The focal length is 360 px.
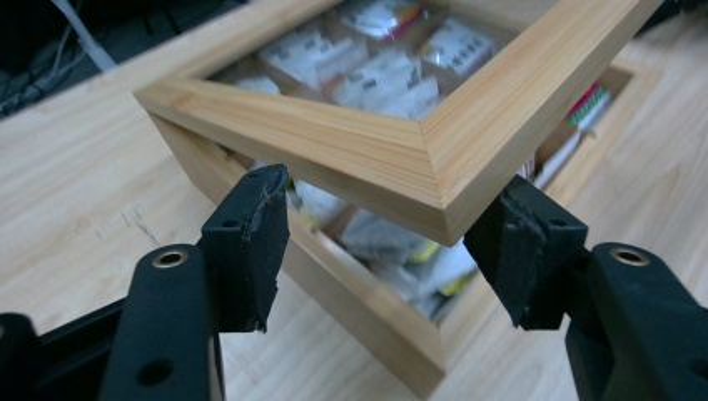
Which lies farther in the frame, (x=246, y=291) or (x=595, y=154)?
(x=595, y=154)

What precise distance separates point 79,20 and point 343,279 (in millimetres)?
1996

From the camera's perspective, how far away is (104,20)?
70.27 inches

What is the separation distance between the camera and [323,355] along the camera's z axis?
20.4 cm

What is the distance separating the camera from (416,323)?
139mm

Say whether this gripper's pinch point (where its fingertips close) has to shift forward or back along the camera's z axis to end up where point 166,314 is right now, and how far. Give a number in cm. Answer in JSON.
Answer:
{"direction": "back", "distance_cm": 4.8}

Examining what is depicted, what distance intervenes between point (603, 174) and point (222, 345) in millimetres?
288

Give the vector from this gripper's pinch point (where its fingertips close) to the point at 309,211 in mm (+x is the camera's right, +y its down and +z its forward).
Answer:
(-28, 10, 85)

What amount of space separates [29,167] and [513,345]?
1.304 ft

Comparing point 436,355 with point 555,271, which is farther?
point 436,355

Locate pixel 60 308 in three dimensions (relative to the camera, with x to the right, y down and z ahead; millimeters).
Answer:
(-187, 69, 230)

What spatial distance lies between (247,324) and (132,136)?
1.015 ft

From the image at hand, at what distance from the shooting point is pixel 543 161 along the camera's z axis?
7.80 inches

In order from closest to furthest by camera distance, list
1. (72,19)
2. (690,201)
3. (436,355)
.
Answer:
1. (436,355)
2. (690,201)
3. (72,19)

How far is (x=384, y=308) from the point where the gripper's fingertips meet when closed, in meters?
0.059

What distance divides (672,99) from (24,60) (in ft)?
7.496

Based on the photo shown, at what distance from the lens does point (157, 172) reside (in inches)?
11.63

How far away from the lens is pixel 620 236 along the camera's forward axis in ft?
0.778

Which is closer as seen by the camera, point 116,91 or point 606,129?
point 606,129

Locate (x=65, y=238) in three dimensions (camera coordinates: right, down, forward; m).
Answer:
(-0.210, 0.027, 0.262)

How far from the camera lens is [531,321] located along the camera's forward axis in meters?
0.081

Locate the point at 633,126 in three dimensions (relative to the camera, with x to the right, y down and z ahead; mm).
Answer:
(231, -62, 297)

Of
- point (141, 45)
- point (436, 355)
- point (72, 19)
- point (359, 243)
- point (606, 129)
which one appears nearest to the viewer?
point (436, 355)

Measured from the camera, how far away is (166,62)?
0.395 meters

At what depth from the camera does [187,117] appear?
0.189 meters

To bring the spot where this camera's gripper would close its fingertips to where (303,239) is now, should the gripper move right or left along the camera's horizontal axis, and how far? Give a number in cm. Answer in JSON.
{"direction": "left", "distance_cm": 2.8}

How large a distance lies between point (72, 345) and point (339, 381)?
0.506ft
